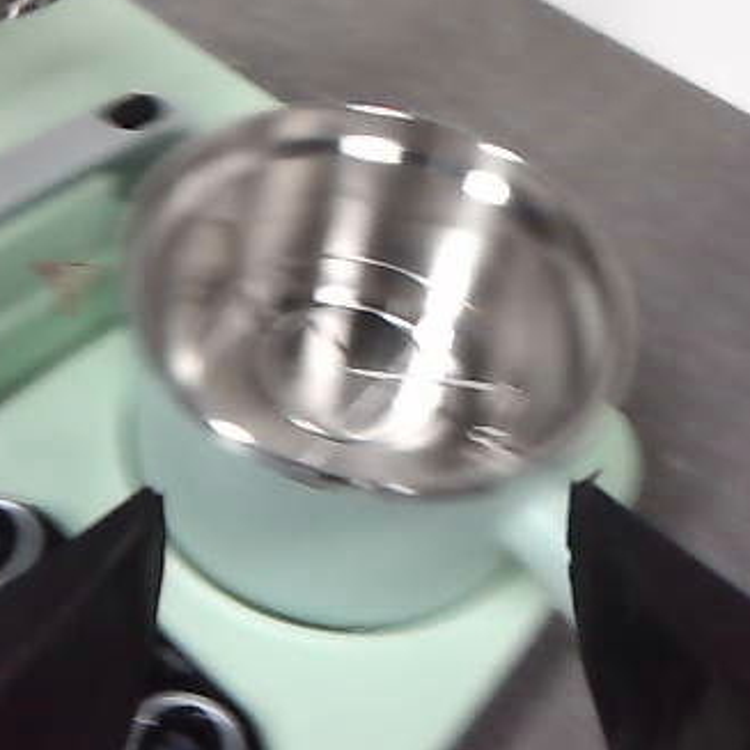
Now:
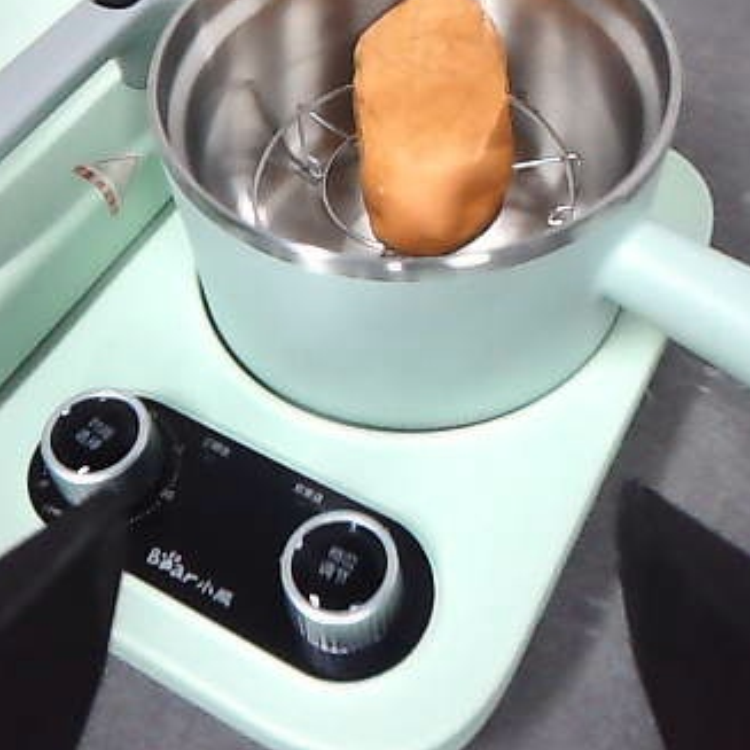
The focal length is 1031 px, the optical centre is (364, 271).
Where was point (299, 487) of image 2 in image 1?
[163, 653]
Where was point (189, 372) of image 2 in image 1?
[90, 497]
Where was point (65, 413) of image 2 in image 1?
out of view
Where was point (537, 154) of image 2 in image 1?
[479, 374]
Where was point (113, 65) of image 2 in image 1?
[99, 177]
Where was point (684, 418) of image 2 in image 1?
[555, 668]
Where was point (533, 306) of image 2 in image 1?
[437, 539]
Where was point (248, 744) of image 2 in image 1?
out of view
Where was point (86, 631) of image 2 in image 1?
on the gripper
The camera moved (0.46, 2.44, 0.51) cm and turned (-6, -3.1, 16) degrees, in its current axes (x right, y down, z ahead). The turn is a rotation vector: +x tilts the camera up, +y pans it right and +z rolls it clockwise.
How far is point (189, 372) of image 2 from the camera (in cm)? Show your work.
In image 1: (90, 497)
Lens distortion: small
With the camera's turn undone = (90, 497) rotated by (6, 3.1, -16) degrees = (209, 442)
Shift in y = 442 − 372 = 70 px
Pixels from centre = 442 − 271 = 171 px
Depth = (focal length × move down − pixels from centre × move ahead) ÷ shift = (1031 × 2.44 − 171 × 0.51) ÷ 70 = (2515.64 − 87.21) ÷ 70 = 2428.43 ÷ 70 = 34.7 cm
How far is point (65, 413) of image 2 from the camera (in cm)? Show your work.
In image 1: out of view, so can't triangulate
Depth by eye ≈ 31.5 cm
